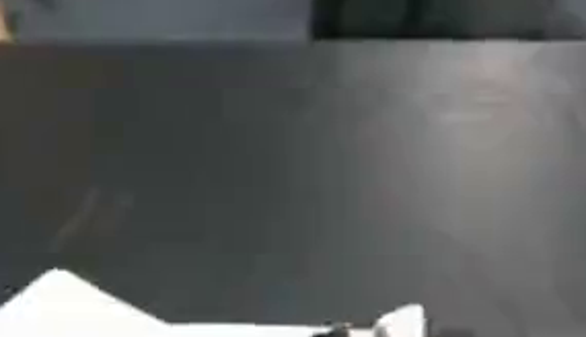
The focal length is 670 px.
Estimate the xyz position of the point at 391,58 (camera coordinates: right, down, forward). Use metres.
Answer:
(0.069, -0.075, 0.459)

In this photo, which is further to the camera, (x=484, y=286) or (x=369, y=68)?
(x=369, y=68)

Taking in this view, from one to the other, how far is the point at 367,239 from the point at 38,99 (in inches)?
10.08

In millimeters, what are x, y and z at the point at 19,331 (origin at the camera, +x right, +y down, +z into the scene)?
(-99, 60, 254)

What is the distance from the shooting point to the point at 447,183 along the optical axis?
0.32 metres

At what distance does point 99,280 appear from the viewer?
279 millimetres

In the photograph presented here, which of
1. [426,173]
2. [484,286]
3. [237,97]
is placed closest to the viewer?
[484,286]

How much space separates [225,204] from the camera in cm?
32.0

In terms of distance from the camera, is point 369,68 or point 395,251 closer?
point 395,251

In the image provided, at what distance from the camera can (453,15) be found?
4.891 ft

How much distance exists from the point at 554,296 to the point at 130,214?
0.19 metres

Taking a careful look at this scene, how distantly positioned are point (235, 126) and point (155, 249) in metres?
0.12

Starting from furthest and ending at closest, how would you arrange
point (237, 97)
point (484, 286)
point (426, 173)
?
point (237, 97) → point (426, 173) → point (484, 286)

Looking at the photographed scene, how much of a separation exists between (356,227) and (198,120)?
142 mm

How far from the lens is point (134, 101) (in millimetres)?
427

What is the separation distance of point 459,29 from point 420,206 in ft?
4.08

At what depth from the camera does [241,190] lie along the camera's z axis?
33.0cm

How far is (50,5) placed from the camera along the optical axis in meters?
3.47

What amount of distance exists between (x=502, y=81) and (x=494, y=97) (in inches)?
1.02

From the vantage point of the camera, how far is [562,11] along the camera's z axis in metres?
2.81

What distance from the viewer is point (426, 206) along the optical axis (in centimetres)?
30.4

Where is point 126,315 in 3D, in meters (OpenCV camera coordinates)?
(-0.061, 0.055, 0.257)

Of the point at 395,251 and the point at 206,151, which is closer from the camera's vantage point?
the point at 395,251
